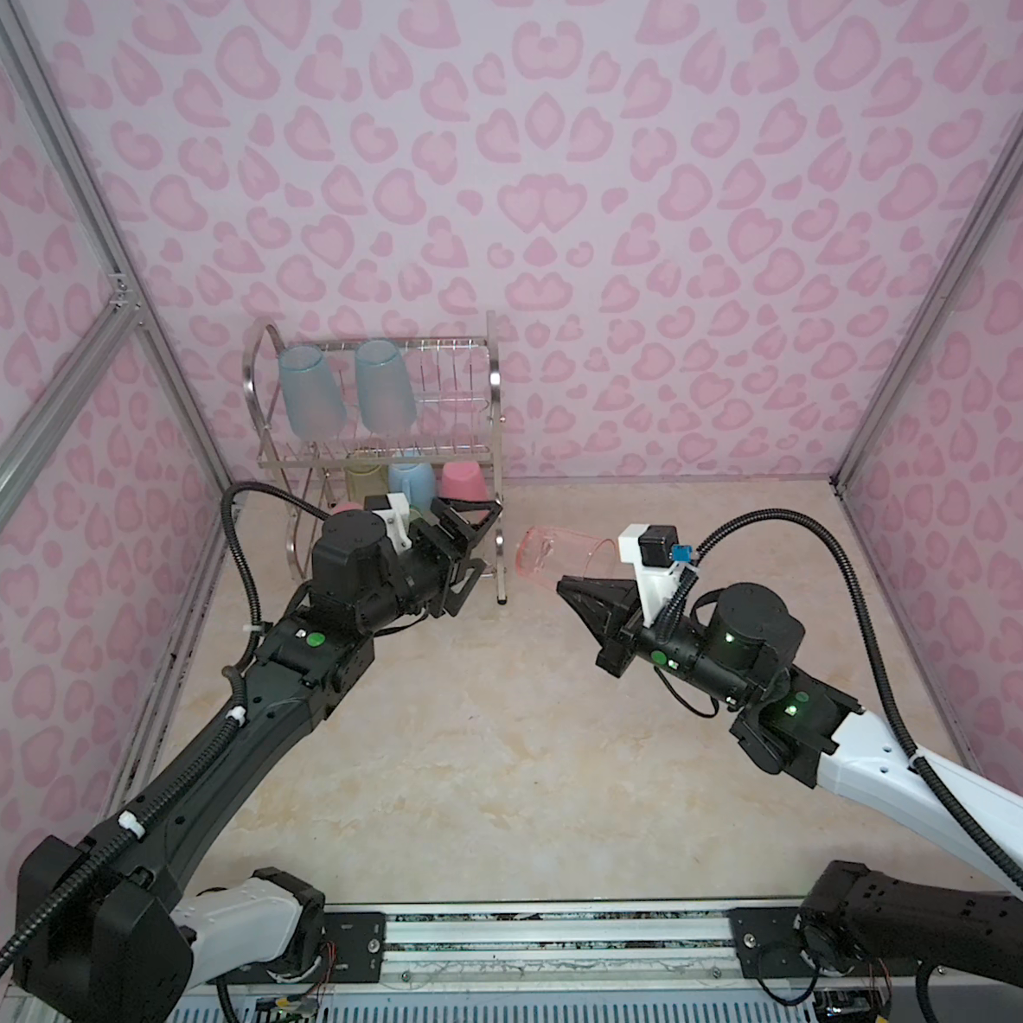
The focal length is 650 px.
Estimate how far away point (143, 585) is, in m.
1.016
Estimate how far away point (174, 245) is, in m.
0.913
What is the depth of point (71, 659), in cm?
84.4
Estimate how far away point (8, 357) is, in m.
0.741
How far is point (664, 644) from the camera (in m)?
0.605
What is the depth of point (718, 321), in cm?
102.0
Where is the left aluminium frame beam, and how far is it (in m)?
(122, 310), 0.907 m
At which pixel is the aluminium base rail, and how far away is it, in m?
(454, 955), 0.751 m
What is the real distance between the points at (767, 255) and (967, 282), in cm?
28.5
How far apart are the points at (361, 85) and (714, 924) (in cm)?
109.6
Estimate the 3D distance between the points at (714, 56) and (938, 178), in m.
0.352
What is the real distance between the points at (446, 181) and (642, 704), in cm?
77.8
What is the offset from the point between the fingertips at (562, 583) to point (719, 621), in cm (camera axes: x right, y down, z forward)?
11.8, 2.2, -13.8
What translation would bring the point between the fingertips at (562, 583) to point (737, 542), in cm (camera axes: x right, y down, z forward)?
14.4, -4.3, -10.8
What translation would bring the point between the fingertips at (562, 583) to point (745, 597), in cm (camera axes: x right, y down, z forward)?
14.2, 0.3, -13.4
